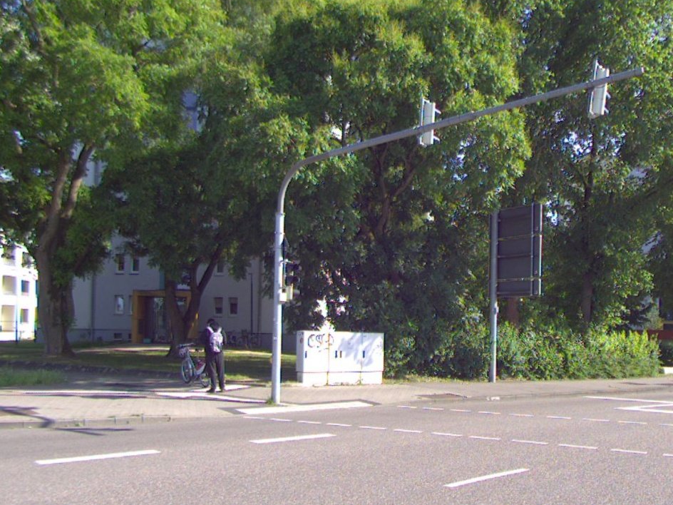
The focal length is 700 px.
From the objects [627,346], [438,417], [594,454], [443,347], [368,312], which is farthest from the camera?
[627,346]

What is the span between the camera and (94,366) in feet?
71.7

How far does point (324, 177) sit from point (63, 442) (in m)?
10.2

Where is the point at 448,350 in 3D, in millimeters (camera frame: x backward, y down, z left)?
(-22817, 3099, -3691)

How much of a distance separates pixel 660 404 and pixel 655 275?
67.8 ft

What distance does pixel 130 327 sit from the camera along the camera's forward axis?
44773 mm

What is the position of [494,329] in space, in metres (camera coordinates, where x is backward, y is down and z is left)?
(-23.84, 2.55, -5.43)

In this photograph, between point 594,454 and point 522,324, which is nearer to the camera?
point 594,454

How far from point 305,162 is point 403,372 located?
23.6 feet

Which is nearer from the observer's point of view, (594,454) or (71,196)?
(594,454)

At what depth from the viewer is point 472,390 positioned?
18.0m

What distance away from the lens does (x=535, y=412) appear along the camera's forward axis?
13.1 m

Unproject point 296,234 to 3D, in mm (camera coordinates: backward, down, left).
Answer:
(-20811, -492, 1141)

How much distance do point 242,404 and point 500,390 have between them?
7.57m

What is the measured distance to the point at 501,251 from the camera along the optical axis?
2268 cm

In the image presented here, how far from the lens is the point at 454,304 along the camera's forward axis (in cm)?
2305

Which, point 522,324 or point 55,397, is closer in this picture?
point 55,397

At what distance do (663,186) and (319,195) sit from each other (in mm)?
18081

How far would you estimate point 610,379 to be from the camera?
22519 millimetres

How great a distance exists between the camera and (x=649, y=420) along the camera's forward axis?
11.8 metres

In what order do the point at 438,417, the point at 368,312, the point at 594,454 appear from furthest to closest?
the point at 368,312
the point at 438,417
the point at 594,454

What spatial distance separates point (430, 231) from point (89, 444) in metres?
16.8

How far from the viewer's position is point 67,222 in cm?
3094
